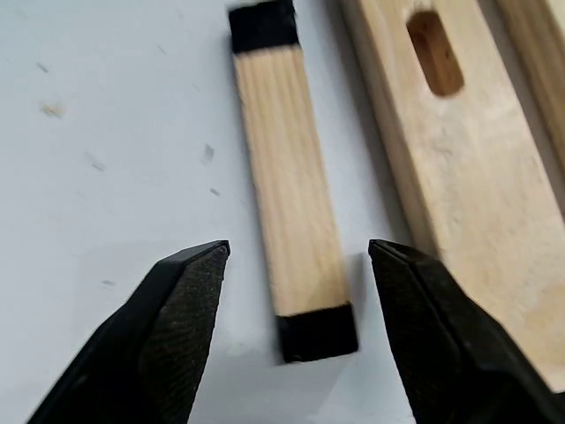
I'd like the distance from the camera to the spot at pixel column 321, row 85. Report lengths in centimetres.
11.4 cm
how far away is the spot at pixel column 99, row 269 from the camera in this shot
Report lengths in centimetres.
11.2 cm
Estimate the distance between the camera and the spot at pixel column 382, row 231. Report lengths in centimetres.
10.6 cm
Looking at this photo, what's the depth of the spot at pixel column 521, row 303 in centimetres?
8.4 cm
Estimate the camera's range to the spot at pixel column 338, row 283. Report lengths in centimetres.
9.6 cm
